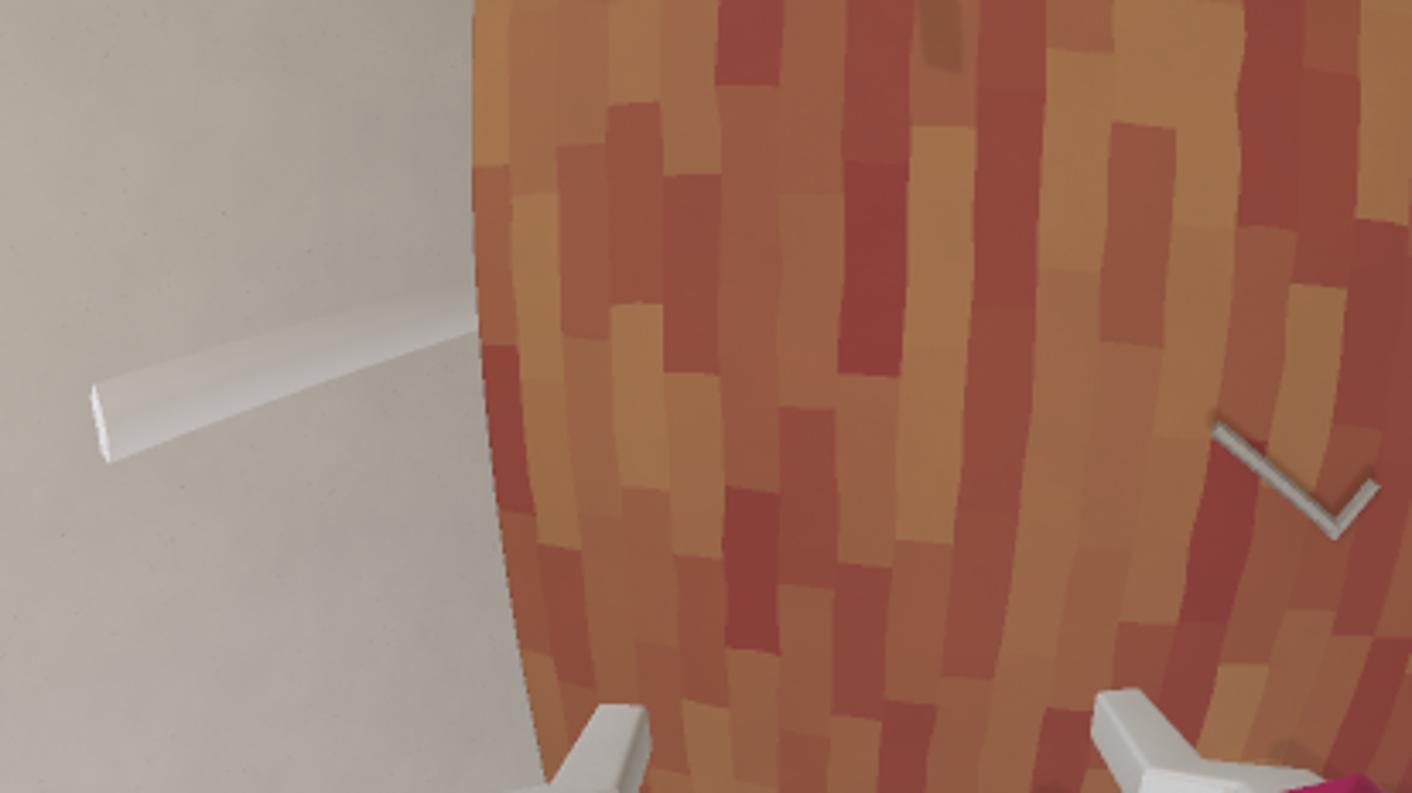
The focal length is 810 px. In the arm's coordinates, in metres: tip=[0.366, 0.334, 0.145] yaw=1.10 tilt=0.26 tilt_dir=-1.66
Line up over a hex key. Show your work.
Hex key: at (1290, 487)
Spot straight below the gripper: (939, 492)
Offset right in the image ≈ 0.100 m
Offset up in the image ≈ 0.009 m
Image right, in the arm's axes = (cos(yaw), sin(yaw)) = (cos(1.10), sin(1.10)) = (0.454, 0.891)
Image up, in the arm's axes = (-sin(yaw), cos(yaw)) = (-0.891, 0.454)
Move = offset right × image right + offset up × image up = 0.100 × (0.454, 0.891) + 0.009 × (-0.891, 0.454) = (0.037, 0.093) m
Target = tip + move = (0.366, 0.334) + (0.037, 0.093) = (0.403, 0.427) m
Length of the move = √(0.037² + 0.093²) = 0.100 m
Lined up already (within 0.02 m)? 0.100 ≥ 0.02, so no
